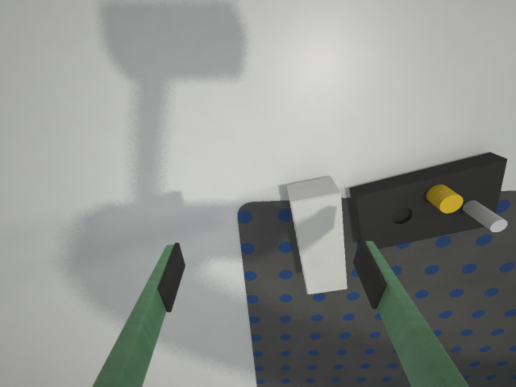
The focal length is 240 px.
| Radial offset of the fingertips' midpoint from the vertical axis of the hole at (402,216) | 8 centimetres |
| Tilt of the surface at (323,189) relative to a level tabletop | 90° |
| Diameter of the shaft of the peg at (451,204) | 1 centimetre |
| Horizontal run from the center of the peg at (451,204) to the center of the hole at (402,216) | 2 centimetres |
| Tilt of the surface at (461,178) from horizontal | 0° |
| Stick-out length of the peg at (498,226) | 2 centimetres |
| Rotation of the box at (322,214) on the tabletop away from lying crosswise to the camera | 77° |
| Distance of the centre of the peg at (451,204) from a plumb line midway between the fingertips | 10 centimetres |
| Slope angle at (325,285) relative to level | 0° |
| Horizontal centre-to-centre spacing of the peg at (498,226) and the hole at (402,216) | 4 centimetres |
